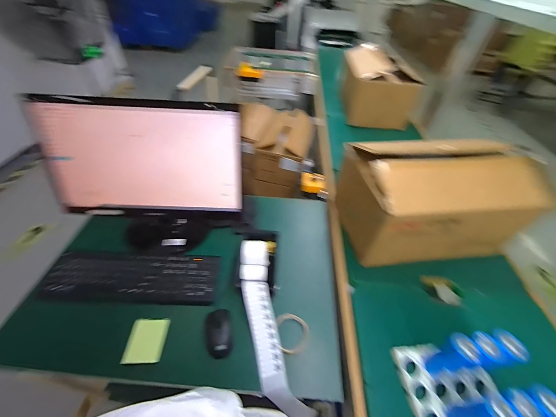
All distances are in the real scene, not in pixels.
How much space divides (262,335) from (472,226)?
22.56 inches

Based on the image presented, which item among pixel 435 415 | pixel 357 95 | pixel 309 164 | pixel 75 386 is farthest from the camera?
pixel 309 164

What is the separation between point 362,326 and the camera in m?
0.701

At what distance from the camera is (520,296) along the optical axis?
2.263ft

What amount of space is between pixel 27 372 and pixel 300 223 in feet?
2.562

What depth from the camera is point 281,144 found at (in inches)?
56.95

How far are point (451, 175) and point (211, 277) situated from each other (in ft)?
2.170

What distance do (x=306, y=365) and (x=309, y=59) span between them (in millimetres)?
2197

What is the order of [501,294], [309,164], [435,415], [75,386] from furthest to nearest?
[309,164], [501,294], [75,386], [435,415]

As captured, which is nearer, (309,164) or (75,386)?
(75,386)

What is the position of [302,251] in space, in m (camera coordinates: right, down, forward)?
(0.087, 0.151, 0.856)

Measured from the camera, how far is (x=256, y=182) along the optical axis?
5.007 ft

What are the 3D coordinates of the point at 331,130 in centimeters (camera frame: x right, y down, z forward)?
(28.8, -42.0, 132.2)

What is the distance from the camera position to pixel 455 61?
113.2 centimetres

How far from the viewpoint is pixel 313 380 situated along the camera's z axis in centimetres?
71.0

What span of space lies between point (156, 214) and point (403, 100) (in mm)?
1197

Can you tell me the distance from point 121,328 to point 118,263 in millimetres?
172

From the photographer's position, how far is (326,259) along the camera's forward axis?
2.730 feet

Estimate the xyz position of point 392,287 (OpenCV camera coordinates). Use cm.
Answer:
(32.6, 22.5, 69.5)

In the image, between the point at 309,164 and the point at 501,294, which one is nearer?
the point at 501,294

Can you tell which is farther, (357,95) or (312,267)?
(357,95)

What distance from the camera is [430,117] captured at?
1.280m

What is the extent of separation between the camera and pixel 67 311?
2.018 feet
